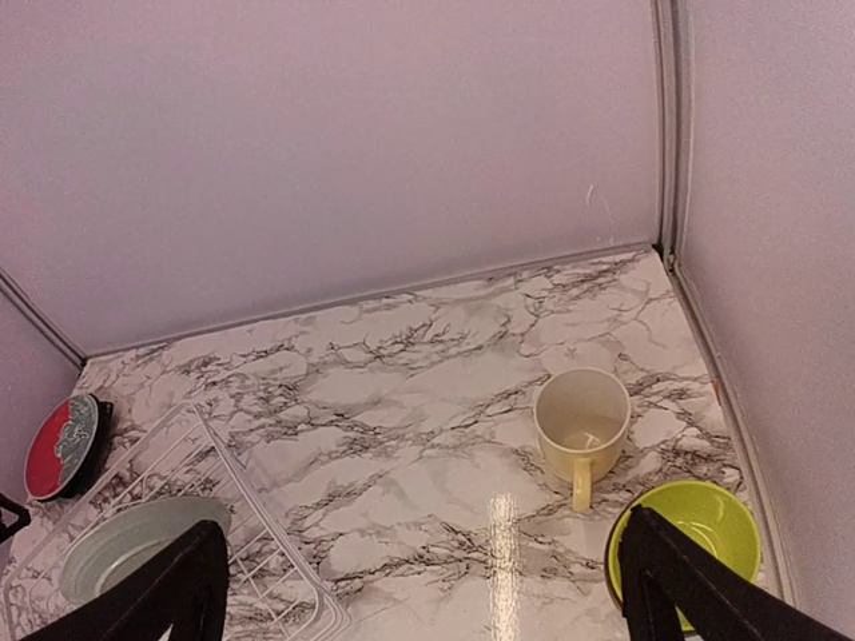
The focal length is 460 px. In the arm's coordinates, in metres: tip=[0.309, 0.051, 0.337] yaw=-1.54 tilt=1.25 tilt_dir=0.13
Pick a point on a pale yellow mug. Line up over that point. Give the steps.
Pale yellow mug: at (583, 410)
Spot straight below the gripper: (529, 638)
Gap right in the picture ≈ 0.077 m
Gap up in the picture ≈ 0.188 m
Picture right, in the arm's axes = (cos(yaw), sin(yaw)) = (cos(-1.54), sin(-1.54)) = (0.031, -1.000)
Picture up, in the arm's axes = (-sin(yaw), cos(yaw)) = (1.000, 0.031)
Move = gap right * picture right + gap up * picture up = 0.077 * (0.031, -1.000) + 0.188 * (1.000, 0.031) = (0.190, -0.071) m
Goal = tip + move = (0.309, 0.051) + (0.190, -0.071) = (0.499, -0.020) m
Length of the move = sqrt(0.190^2 + (-0.071)^2) = 0.203 m
Lined up already (within 0.02 m)? 0.203 >= 0.02, so no
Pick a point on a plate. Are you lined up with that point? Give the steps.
Plate: at (116, 548)
Spot straight below the gripper: (529, 638)
Gap right in the picture ≈ -0.305 m
Gap up in the picture ≈ 0.041 m
Picture right, in the arm's axes = (cos(yaw), sin(yaw)) = (cos(-1.54), sin(-1.54)) = (0.031, -1.000)
Picture up, in the arm's axes = (-sin(yaw), cos(yaw)) = (1.000, 0.031)
Move = gap right * picture right + gap up * picture up = -0.305 * (0.031, -1.000) + 0.041 * (1.000, 0.031) = (0.032, 0.306) m
Goal = tip + move = (0.309, 0.051) + (0.032, 0.306) = (0.341, 0.357) m
Length of the move = sqrt(0.032^2 + 0.306^2) = 0.308 m
Lined up (within 0.02 m)? 0.308 >= 0.02, so no
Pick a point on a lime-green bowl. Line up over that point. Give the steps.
Lime-green bowl: at (704, 510)
Spot straight below the gripper: (529, 638)
Gap right in the picture ≈ 0.152 m
Gap up in the picture ≈ 0.063 m
Picture right, in the arm's axes = (cos(yaw), sin(yaw)) = (cos(-1.54), sin(-1.54)) = (0.031, -1.000)
Picture up, in the arm's axes = (-sin(yaw), cos(yaw)) = (1.000, 0.031)
Move = gap right * picture right + gap up * picture up = 0.152 * (0.031, -1.000) + 0.063 * (1.000, 0.031) = (0.068, -0.150) m
Goal = tip + move = (0.309, 0.051) + (0.068, -0.150) = (0.377, -0.099) m
Length of the move = sqrt(0.068^2 + (-0.150)^2) = 0.165 m
Lined up already (within 0.02 m)? 0.165 >= 0.02, so no
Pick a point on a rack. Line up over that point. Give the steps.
Rack: at (281, 600)
Spot straight below the gripper: (529, 638)
Gap right in the picture ≈ -0.247 m
Gap up in the picture ≈ 0.046 m
Picture right, in the arm's axes = (cos(yaw), sin(yaw)) = (cos(-1.54), sin(-1.54)) = (0.031, -1.000)
Picture up, in the arm's axes = (-sin(yaw), cos(yaw)) = (1.000, 0.031)
Move = gap right * picture right + gap up * picture up = -0.247 * (0.031, -1.000) + 0.046 * (1.000, 0.031) = (0.038, 0.248) m
Goal = tip + move = (0.309, 0.051) + (0.038, 0.248) = (0.347, 0.299) m
Length of the move = sqrt(0.038^2 + 0.248^2) = 0.251 m
Lined up already (within 0.02 m)? 0.251 >= 0.02, so no
